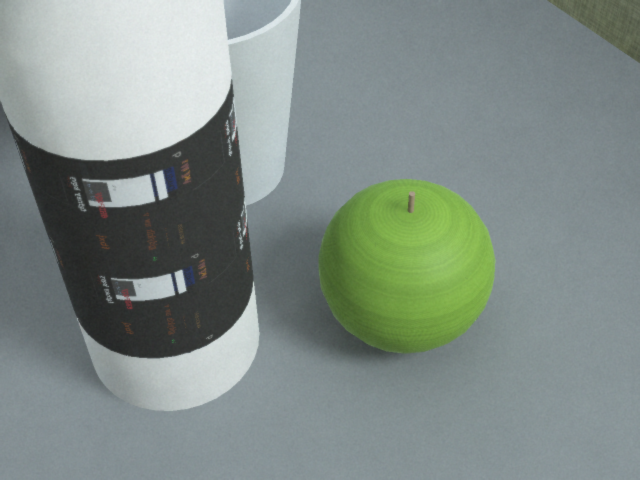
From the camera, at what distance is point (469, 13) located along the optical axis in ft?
1.936

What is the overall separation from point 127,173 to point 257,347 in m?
0.150

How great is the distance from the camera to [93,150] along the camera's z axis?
11.56 inches

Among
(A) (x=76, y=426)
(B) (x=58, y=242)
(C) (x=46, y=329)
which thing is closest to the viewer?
(B) (x=58, y=242)

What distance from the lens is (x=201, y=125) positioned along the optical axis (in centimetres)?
30.5

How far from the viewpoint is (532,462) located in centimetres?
39.2

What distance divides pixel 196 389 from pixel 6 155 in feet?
0.637

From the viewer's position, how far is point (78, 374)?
42.3 cm

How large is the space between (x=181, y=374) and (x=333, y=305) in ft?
0.226

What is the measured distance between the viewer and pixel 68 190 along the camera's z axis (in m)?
0.311

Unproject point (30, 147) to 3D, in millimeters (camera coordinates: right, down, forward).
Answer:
(-92, -29, 304)

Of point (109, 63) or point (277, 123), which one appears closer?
point (109, 63)

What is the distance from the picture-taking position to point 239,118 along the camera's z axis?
0.433 m

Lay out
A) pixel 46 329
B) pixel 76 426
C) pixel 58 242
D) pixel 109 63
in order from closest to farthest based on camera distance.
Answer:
pixel 109 63 → pixel 58 242 → pixel 76 426 → pixel 46 329

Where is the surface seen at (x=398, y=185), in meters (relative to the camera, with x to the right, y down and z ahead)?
(0.033, -0.023, 0.403)

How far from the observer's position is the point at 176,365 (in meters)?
0.385

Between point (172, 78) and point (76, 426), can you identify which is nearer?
point (172, 78)

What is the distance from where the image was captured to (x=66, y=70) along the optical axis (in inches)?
10.63

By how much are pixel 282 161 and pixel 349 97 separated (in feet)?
0.245

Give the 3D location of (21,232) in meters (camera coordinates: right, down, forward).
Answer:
(-0.149, -0.004, 0.478)

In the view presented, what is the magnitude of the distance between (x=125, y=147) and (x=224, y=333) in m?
0.116

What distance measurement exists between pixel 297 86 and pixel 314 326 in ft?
0.552

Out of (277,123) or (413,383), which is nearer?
(413,383)
